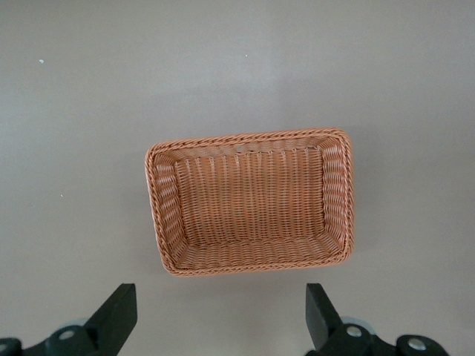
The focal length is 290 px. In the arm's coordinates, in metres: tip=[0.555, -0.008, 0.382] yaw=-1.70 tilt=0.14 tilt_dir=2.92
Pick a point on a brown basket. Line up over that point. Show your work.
Brown basket: pixel (159, 223)
Where the gripper would land: (236, 167)
Error right in the picture ~ -0.133 m
Error up in the picture ~ -0.084 m
Picture right, in the arm's axes = (cos(yaw), sin(yaw)) = (cos(-1.70), sin(-1.70)) = (-0.129, -0.992)
Picture up, in the arm's axes = (-sin(yaw), cos(yaw)) = (0.992, -0.129)
Move = error right * picture right + error up * picture up = -0.133 * (-0.129, -0.992) + (-0.084) * (0.992, -0.129) = (-0.066, 0.143) m
New position = tip + move = (0.555, -0.008) + (-0.066, 0.143) = (0.489, 0.135) m
Distance to move = sqrt((-0.066)**2 + 0.143**2) = 0.157 m
Lined up to begin with (within 0.02 m)? 0.157 >= 0.02, so no
